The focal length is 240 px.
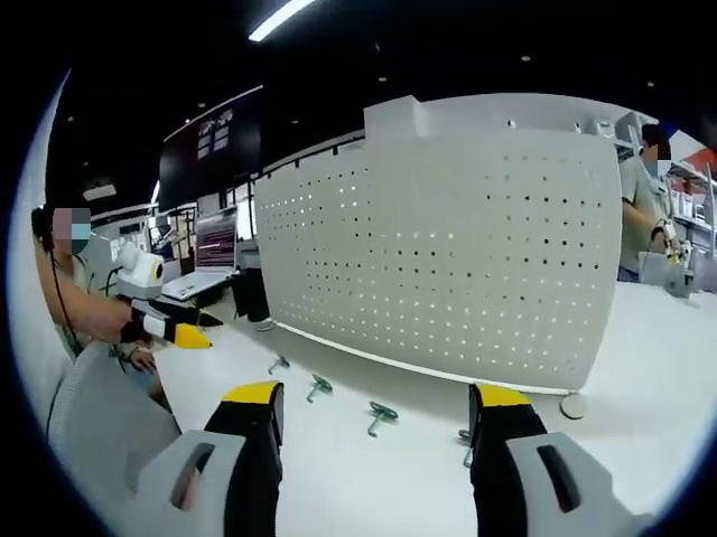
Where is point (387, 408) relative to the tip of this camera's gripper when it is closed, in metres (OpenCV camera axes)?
(0.008, 0.124, 0.154)

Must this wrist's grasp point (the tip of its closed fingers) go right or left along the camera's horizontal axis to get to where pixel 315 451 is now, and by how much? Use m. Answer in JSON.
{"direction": "left", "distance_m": 0.081}

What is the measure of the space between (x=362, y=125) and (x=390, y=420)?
3.742 metres

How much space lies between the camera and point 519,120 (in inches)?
71.84

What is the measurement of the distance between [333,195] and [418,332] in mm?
271

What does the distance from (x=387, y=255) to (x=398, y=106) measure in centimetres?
294.6

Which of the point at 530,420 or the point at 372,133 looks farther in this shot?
the point at 372,133

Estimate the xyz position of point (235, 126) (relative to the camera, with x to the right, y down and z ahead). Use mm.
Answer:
(-458, -498, 581)

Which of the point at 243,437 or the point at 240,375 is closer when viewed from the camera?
the point at 243,437

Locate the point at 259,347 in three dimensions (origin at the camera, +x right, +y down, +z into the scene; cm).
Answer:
(-25.9, 16.6, 48.1)

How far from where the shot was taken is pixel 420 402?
0.308 metres

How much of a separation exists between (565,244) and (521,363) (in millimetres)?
180

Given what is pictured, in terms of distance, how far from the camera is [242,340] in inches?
19.93

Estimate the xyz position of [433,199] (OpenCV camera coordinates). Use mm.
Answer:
(82, -102, 302)

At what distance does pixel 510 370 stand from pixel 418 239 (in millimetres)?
244

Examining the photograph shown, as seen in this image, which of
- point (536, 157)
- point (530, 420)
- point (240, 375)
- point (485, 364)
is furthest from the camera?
point (240, 375)

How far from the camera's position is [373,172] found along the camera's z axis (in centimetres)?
33.8

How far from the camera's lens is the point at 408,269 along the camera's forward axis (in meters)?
0.349

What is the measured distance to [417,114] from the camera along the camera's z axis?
93.82 inches

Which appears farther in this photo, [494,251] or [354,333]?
[354,333]

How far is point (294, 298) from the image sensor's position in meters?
0.519

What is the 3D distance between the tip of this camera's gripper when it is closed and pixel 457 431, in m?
0.210

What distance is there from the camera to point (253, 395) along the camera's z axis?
0.284 ft

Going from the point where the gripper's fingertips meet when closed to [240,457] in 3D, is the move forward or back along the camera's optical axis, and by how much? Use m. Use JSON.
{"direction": "back", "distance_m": 0.081}

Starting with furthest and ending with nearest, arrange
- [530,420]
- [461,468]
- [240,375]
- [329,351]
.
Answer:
[329,351] > [240,375] > [461,468] > [530,420]

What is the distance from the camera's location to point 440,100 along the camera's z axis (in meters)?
2.269

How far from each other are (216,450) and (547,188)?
35.0 cm
